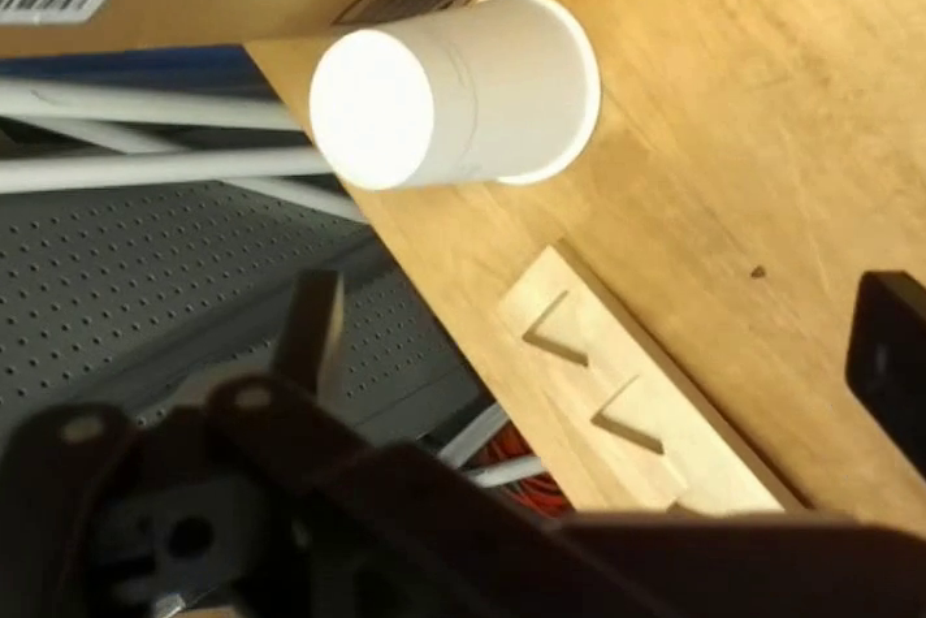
(1) How wide does the upturned white cup seen at (468,89) measure, in centimetres? No need to be exact. Return JSON.
Solution: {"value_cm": 7}
(2) Work out how far the notched wooden strip seen at (644,393) is from the upturned white cup seen at (468,89). Answer in centimetres. No need to be exact. Return JSON.
Solution: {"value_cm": 16}
(3) Of the two, the upturned white cup seen at (468,89) and the notched wooden strip seen at (644,393), which is closest to the camera? Return JSON.
Solution: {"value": "upturned white cup"}
